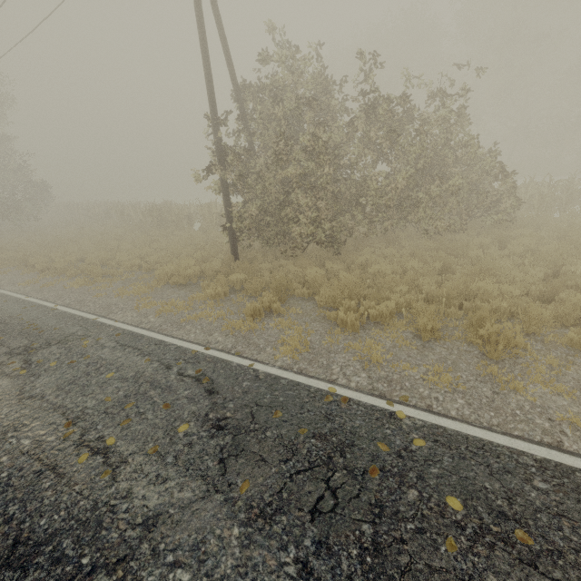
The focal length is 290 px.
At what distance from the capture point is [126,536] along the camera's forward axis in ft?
9.86

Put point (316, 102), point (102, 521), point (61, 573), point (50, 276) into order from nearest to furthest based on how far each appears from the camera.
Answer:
point (61, 573)
point (102, 521)
point (316, 102)
point (50, 276)

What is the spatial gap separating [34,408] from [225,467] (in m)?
3.72

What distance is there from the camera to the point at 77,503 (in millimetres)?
3361

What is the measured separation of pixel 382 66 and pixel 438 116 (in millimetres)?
2374

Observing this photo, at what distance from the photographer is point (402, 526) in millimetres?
2873

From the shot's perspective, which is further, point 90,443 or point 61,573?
point 90,443

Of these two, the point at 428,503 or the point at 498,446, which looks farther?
the point at 498,446

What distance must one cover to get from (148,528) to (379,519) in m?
2.40

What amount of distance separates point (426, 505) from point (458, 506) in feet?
1.05

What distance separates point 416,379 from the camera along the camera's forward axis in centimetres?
497

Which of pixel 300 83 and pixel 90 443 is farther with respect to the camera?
pixel 300 83

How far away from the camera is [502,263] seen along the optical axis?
28.6 feet

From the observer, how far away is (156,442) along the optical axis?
159 inches

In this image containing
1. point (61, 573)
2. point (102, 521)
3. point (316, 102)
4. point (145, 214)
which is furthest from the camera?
point (145, 214)

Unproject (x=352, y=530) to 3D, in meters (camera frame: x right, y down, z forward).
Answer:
(0.61, 2.37, 2.87)

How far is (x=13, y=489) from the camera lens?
11.8ft

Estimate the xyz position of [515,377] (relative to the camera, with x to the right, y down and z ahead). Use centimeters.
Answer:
(372, 143, 480)

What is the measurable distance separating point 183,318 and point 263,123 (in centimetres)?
726

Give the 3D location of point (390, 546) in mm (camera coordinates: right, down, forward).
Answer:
(943, 2402, 2730)

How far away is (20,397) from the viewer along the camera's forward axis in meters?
5.19

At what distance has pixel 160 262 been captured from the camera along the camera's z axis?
42.5ft
